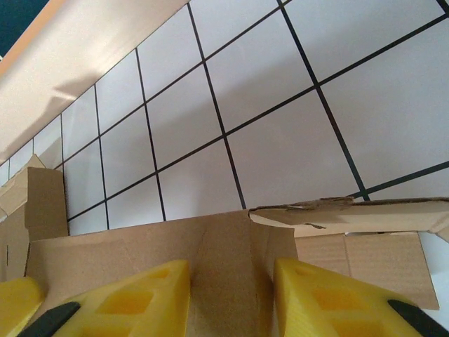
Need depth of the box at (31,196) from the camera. approximately 38.5cm
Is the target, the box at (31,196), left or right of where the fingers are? left
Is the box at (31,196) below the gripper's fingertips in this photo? no
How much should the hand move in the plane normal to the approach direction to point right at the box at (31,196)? 27.3cm left, 13.0cm down
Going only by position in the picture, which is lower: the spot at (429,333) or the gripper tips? the spot at (429,333)
